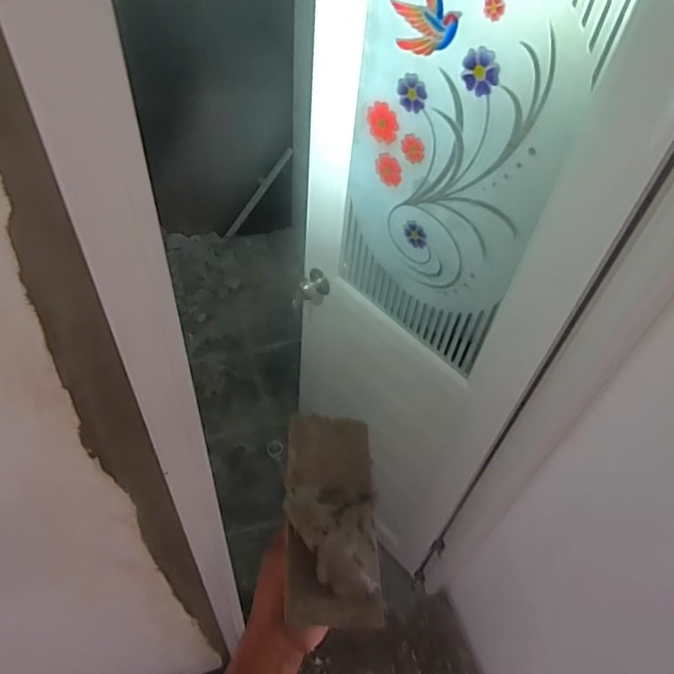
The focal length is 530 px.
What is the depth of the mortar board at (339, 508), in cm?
46.1
